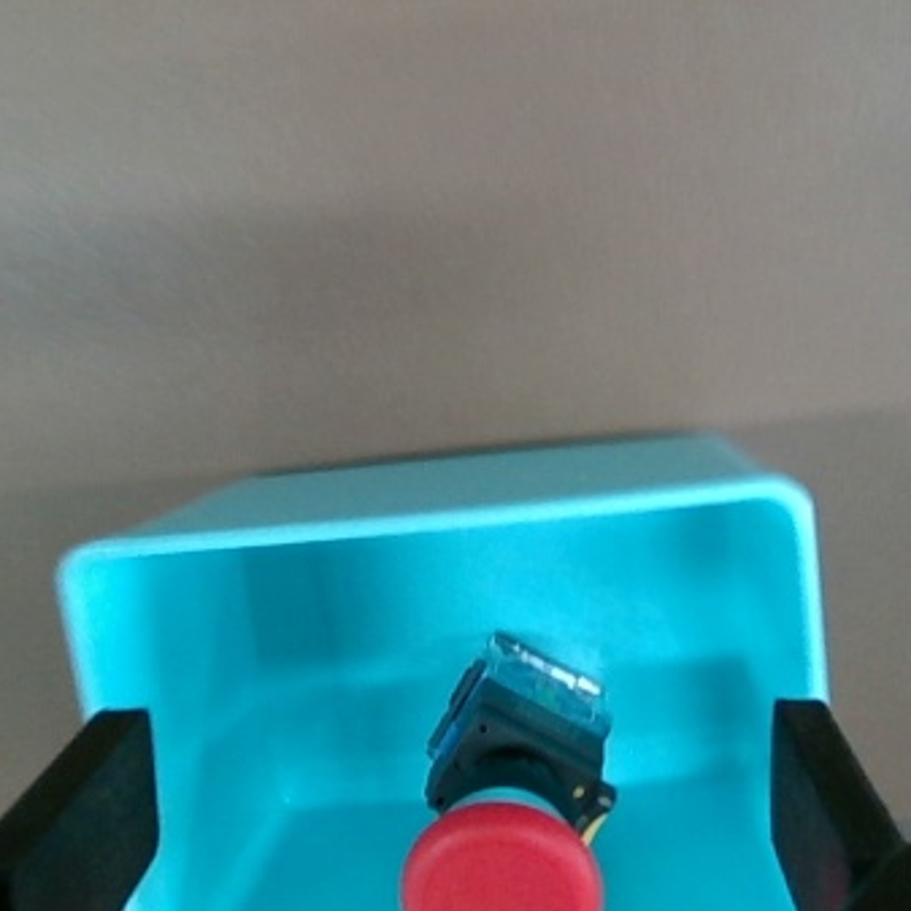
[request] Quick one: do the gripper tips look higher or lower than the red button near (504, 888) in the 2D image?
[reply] higher
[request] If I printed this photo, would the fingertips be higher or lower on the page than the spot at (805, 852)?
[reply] higher
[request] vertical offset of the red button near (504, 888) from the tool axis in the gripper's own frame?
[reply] down by 4.6 cm
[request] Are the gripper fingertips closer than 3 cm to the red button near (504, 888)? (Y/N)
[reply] N
